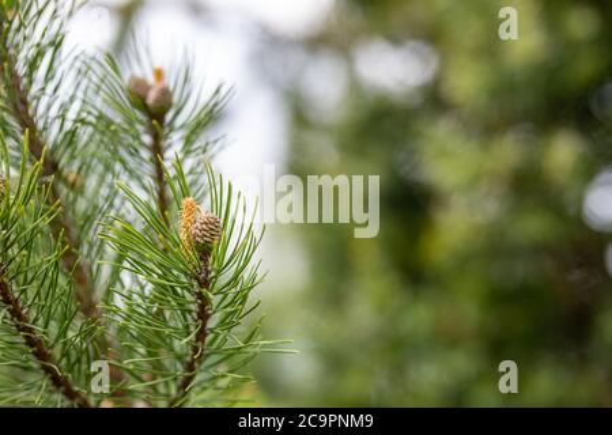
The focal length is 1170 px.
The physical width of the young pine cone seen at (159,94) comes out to 12 mm.
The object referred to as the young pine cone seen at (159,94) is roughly 24 mm long.
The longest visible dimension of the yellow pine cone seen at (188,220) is 20 mm.
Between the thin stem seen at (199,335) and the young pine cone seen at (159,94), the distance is 129 mm.
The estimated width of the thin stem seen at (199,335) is 5 mm.
